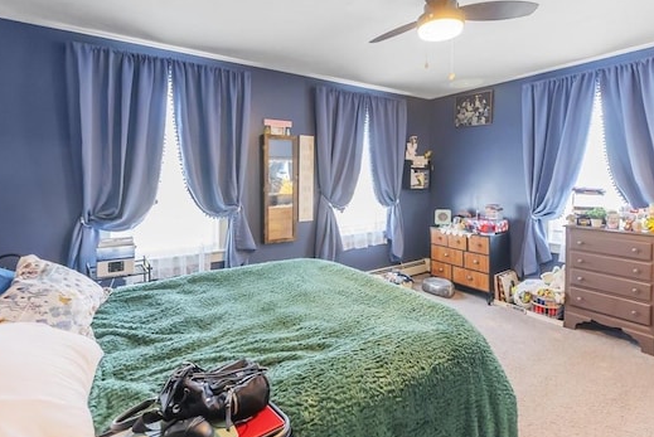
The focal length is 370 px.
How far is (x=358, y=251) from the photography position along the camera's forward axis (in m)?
4.57

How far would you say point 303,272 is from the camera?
2.45 m

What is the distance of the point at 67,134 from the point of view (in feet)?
9.24

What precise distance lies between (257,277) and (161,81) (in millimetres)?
1902

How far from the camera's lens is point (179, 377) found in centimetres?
95

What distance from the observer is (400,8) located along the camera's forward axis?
7.59 ft

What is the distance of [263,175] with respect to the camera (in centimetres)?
366

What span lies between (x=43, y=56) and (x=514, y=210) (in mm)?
4570

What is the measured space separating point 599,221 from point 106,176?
4.02 metres

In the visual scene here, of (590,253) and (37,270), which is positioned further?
(590,253)

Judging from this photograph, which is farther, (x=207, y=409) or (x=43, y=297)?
(x=43, y=297)

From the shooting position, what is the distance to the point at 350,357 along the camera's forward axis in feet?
4.27

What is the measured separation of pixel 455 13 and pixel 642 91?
2.34 m

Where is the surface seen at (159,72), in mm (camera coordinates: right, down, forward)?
(-1374, -1210, 3048)

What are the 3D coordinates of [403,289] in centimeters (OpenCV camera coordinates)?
(43, 39, 206)

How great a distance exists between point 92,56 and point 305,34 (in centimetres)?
159

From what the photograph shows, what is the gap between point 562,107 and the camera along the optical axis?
3.52 metres

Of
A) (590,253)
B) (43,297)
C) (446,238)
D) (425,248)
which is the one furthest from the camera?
(425,248)

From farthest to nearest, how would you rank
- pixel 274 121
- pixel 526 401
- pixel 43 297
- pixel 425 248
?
pixel 425 248 > pixel 274 121 > pixel 526 401 > pixel 43 297

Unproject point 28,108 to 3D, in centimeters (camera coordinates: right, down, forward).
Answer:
(-211, -78, 268)

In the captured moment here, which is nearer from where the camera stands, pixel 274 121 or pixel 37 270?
pixel 37 270

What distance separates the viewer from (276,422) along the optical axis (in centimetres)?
95

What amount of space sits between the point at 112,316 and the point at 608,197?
407 cm
